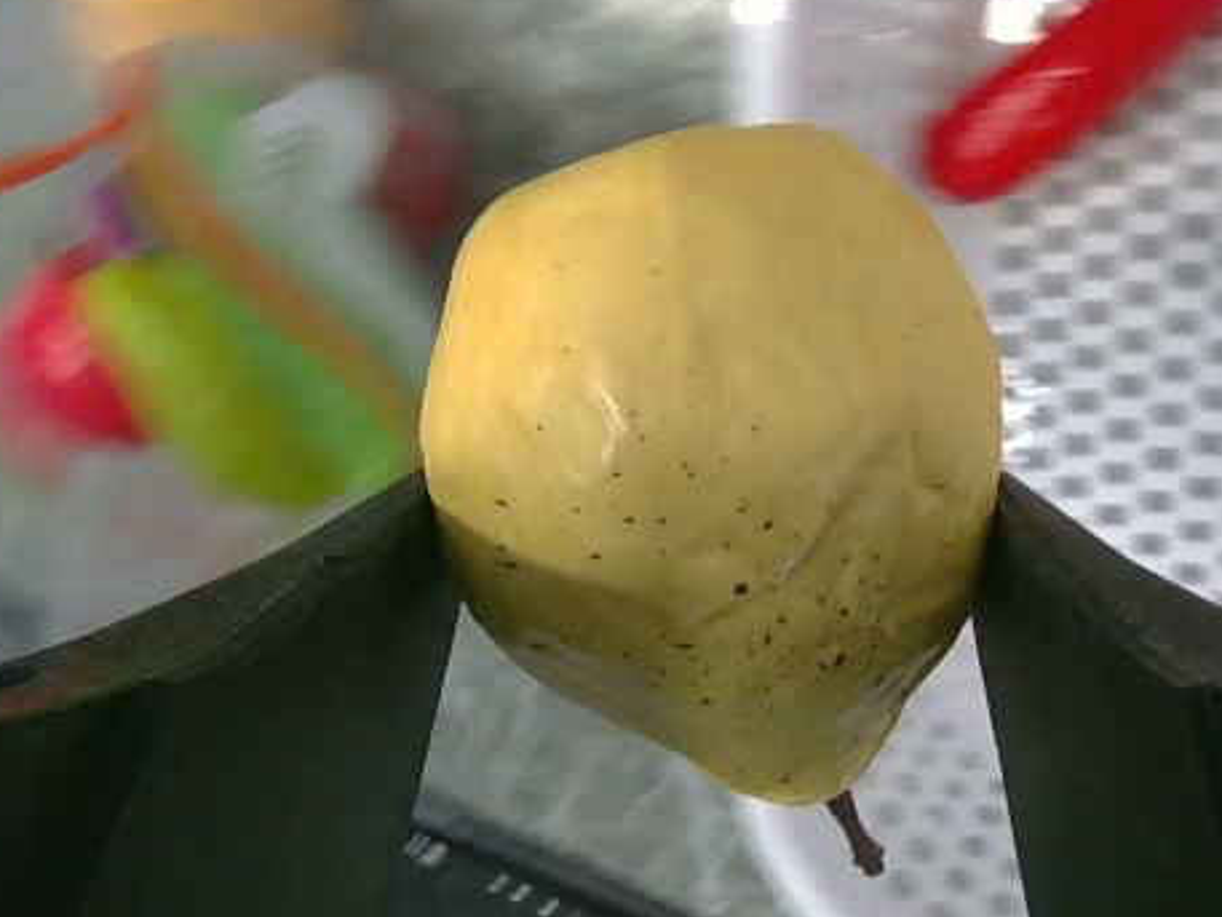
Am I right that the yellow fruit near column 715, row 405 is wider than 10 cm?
no
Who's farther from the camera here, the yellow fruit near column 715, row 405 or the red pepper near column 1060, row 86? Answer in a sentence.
Of the yellow fruit near column 715, row 405 and the red pepper near column 1060, row 86, the one with the larger depth is the red pepper.
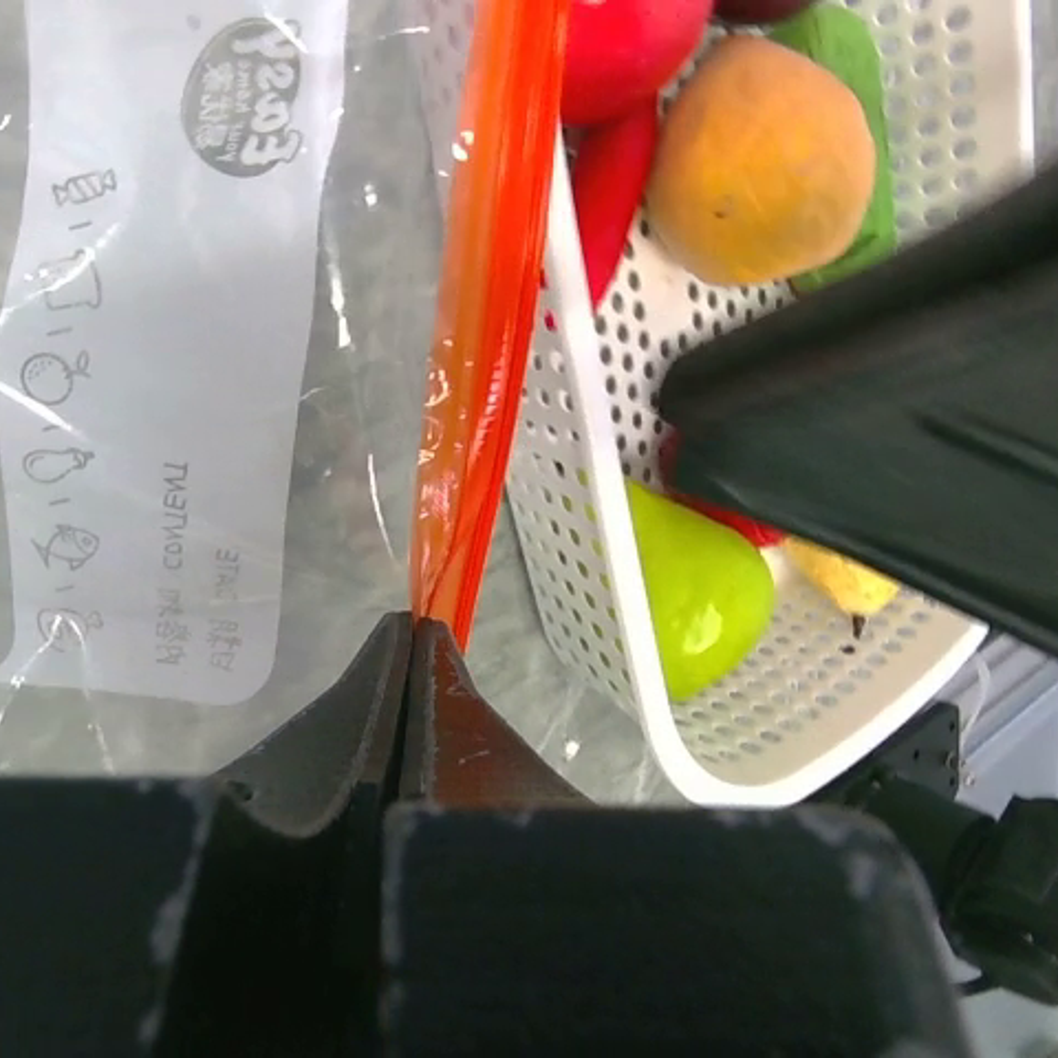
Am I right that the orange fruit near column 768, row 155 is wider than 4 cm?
yes
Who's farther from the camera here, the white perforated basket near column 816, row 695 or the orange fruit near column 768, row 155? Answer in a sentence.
Of the white perforated basket near column 816, row 695 and the orange fruit near column 768, row 155, the one with the larger depth is the white perforated basket.
